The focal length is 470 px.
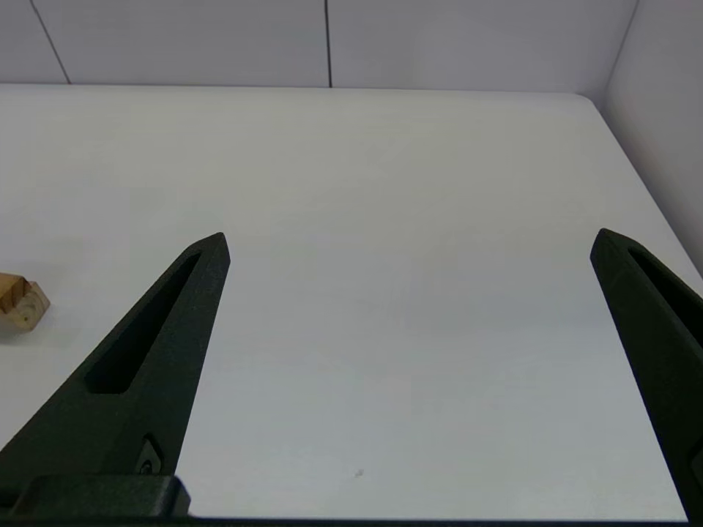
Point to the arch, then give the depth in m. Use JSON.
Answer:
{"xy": [26, 312], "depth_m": 0.387}

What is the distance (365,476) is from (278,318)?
151mm

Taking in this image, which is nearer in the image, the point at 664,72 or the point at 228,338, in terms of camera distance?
the point at 228,338

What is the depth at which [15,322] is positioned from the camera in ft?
1.254

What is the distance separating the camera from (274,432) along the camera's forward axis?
0.325 metres

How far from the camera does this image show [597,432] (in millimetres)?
317

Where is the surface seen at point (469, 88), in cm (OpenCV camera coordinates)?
(17.5, -26.0, 69.7)

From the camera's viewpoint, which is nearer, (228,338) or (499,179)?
(228,338)

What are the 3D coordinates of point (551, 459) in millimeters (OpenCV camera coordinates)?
(131, 129, 305)

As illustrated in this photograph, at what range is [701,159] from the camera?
1.523ft

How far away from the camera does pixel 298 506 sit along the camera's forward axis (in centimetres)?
28.9

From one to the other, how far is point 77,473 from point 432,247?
16.36 inches

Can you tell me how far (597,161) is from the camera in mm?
570

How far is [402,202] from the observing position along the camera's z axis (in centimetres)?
51.7

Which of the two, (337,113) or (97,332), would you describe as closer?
(97,332)

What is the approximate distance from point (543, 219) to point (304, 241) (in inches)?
9.82

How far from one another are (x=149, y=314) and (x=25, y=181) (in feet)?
1.928

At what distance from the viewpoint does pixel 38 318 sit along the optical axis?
15.79 inches
